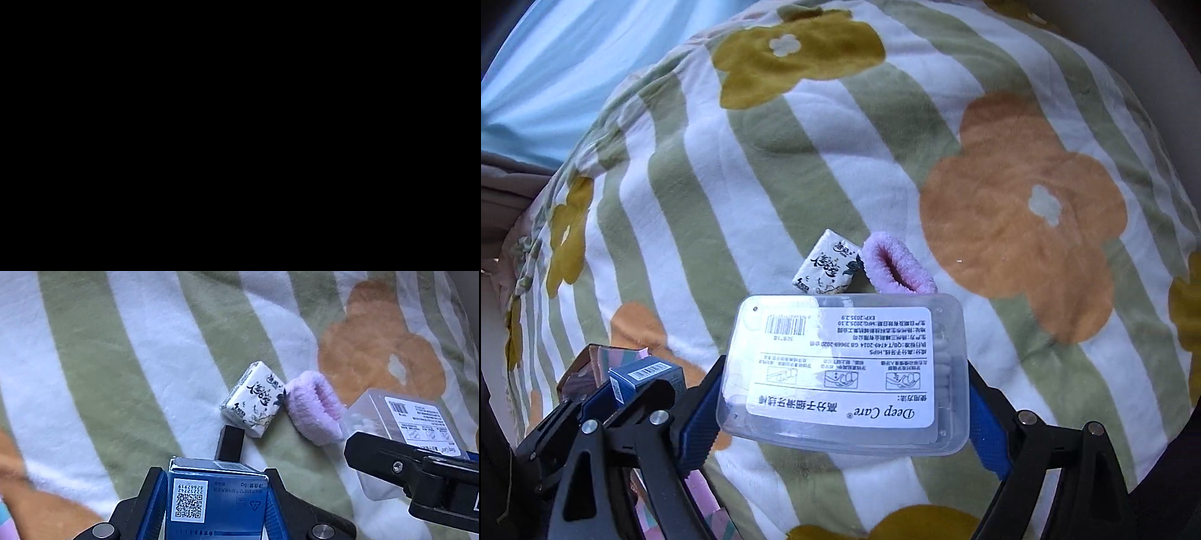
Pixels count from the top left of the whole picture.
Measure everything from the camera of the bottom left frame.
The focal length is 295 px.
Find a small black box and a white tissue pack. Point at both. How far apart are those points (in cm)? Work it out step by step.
Small black box: pixel (230, 443), depth ~ 27.0 cm
White tissue pack: pixel (254, 405), depth ~ 28.2 cm
Difference in the image plane ~ 4.2 cm
Depth difference = 28.2 - 27.0 = 1.2 cm
Straight-line distance = sqrt(difference in the image plane**2 + depth difference**2) = sqrt(4.2**2 + 1.2**2) = 4.4 cm
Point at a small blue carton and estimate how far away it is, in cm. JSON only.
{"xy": [214, 516], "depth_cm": 10.5}
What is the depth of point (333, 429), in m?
0.28
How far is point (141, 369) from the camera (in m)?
0.27
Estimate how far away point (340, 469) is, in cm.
31.4
